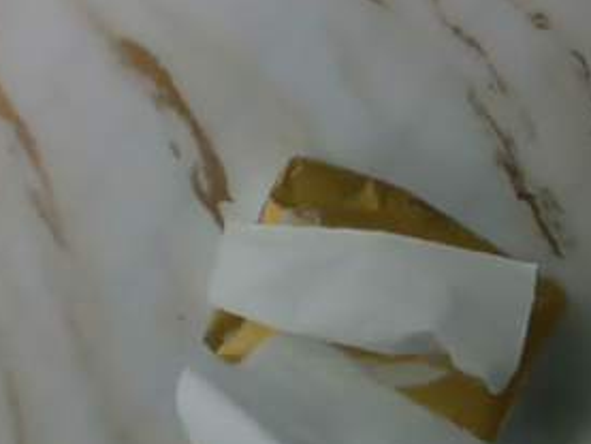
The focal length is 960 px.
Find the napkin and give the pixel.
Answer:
(316, 425)

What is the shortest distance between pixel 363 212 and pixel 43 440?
0.188m

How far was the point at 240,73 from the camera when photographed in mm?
436

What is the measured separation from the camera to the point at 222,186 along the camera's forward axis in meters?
0.438

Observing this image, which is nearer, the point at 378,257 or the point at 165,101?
the point at 378,257

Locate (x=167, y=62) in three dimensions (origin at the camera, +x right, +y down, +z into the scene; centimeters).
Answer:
(-5.7, -7.2, 44.1)

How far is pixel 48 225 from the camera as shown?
45.0 centimetres

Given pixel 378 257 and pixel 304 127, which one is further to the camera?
pixel 304 127

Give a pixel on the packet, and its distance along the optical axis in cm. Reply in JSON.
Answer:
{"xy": [361, 199], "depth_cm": 39.0}

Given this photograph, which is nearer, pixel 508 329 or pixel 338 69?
pixel 508 329

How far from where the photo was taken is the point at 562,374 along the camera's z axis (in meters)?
0.418

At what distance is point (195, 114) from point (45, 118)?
6.9 centimetres

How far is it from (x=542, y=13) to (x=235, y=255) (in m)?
0.171

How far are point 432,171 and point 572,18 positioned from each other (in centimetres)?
9.0

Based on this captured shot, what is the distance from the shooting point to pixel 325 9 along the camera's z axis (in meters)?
0.431

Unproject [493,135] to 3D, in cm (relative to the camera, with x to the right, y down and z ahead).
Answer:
(8.8, -3.8, 42.1)

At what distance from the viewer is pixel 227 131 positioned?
43.7 centimetres

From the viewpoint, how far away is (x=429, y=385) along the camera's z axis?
14.73 inches

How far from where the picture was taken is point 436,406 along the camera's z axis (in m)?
0.374
